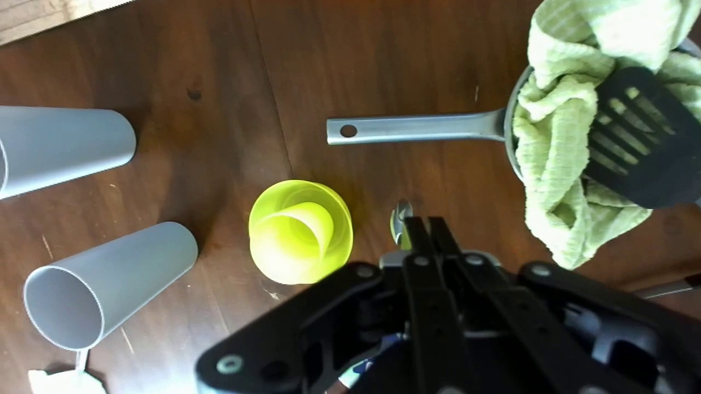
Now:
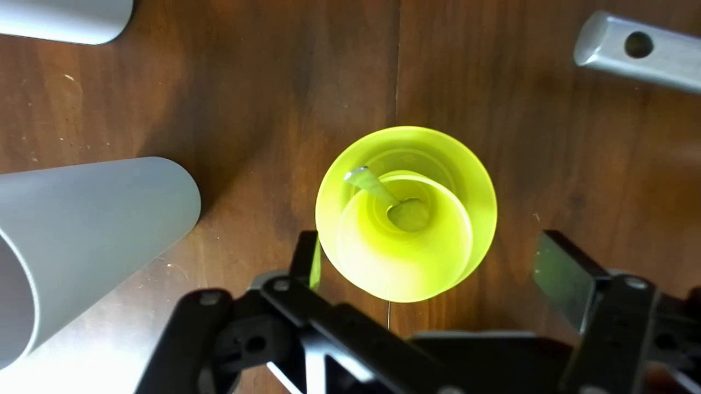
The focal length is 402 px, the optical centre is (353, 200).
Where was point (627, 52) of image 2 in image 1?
[344, 135]
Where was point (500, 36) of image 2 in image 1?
[338, 110]
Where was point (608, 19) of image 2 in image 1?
[328, 123]
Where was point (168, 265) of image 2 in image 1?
[188, 285]
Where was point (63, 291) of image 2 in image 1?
[114, 303]
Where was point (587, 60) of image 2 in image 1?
[328, 143]
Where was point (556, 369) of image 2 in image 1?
on the gripper
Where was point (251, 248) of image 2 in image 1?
[232, 266]
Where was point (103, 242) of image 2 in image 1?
[131, 277]
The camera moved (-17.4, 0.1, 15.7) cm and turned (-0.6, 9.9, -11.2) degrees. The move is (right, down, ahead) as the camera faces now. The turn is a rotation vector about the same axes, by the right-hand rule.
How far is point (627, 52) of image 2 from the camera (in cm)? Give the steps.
In image 1: (344, 135)
Lens distortion: small
Without the rotation = (344, 135) rotated by (0.6, -9.9, 11.2) degrees = (288, 122)
Shift in x = 288 - 627 = -339 px
Pixels from centre = 288 - 353 = -65 px
Depth = (focal length · move right - pixels from centre · move ahead) / shift = (402 · (-17.4) - (-65) · 15.7) / (-339) = (-6994.8 - (-1020.5)) / (-339) = -5974.3 / (-339) = 17.6 cm
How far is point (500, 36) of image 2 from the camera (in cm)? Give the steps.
In image 1: (338, 110)
Lens distortion: small
Without the rotation = (338, 110) rotated by (0.6, -9.9, 11.2) degrees = (286, 96)
Shift in x = 286 - 500 = -214 px
Pixels from centre = 286 - 353 = -67 px
Depth = (focal length · move right - pixels from centre · move ahead) / shift = (402 · (-17.4) - (-67) · 15.7) / (-214) = (-6994.8 - (-1051.9)) / (-214) = -5942.9 / (-214) = 27.8 cm
